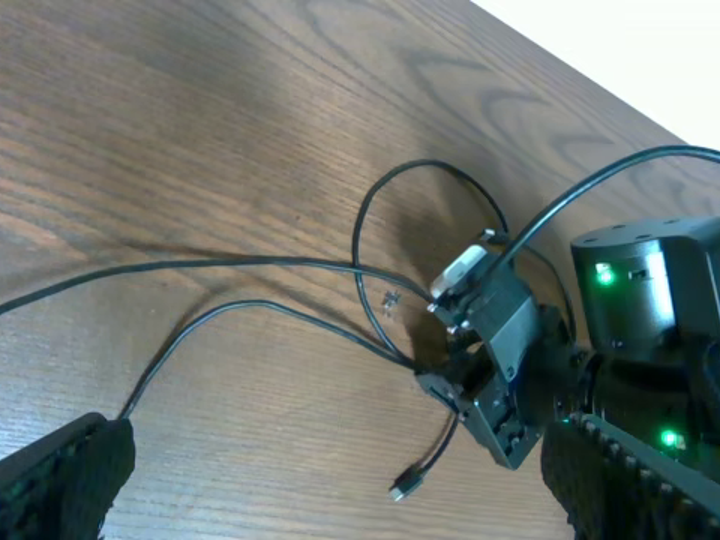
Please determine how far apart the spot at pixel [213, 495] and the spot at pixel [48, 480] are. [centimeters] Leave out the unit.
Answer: 27.4
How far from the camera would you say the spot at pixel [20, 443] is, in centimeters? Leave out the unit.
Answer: 26.6
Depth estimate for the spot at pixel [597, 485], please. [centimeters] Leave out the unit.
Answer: 8.5
